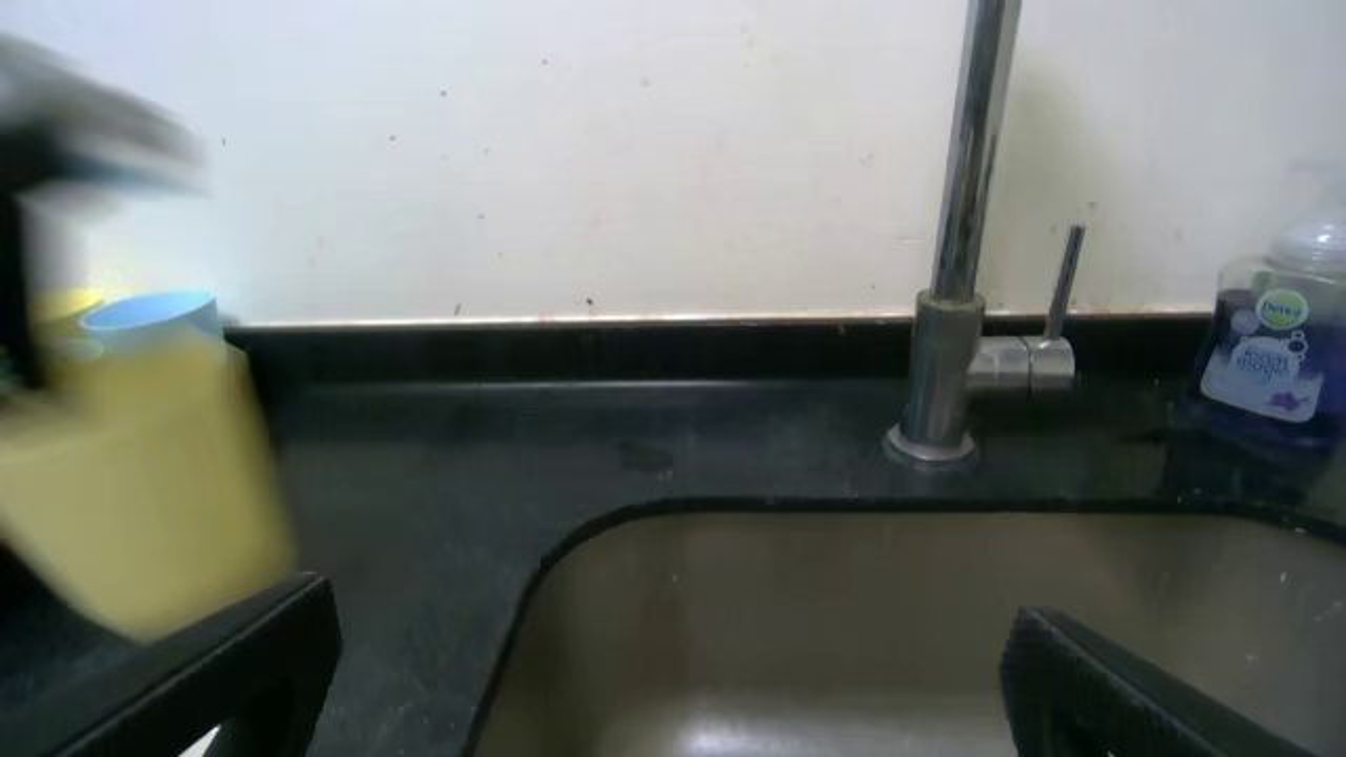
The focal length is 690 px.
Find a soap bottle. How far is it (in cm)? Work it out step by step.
Pixel: (1269, 392)
Edges: (1269, 251), (1269, 444)
Apparent span = 444 - 251 = 193 px
Real span ≈ 12.1 cm
Distance from the camera = focal length × real span / apparent span = 690 × 12.1 / 193 = 43.3 cm
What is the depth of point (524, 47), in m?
0.44
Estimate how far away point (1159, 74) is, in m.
0.44
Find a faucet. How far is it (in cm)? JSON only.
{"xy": [964, 360], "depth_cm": 39.4}
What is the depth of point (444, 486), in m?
0.42
